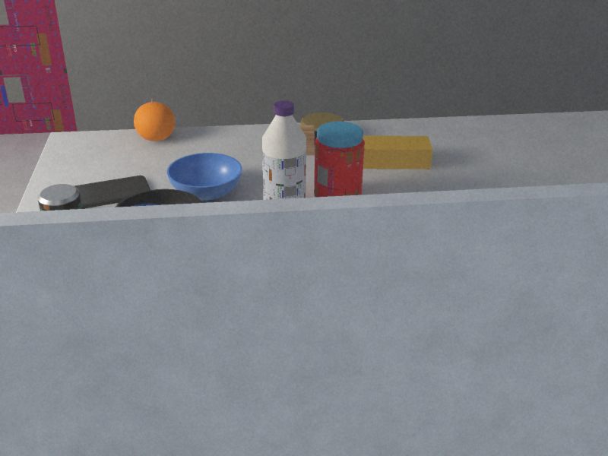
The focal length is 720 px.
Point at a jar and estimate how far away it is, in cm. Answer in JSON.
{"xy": [338, 159], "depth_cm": 111.8}
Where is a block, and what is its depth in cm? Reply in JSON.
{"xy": [397, 152], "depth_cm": 126.8}
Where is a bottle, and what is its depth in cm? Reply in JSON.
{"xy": [284, 156], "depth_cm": 107.3}
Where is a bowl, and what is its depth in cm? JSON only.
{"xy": [205, 175], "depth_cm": 123.9}
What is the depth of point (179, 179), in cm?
121.2
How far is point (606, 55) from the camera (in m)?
1.767
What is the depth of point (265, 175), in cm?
110.9
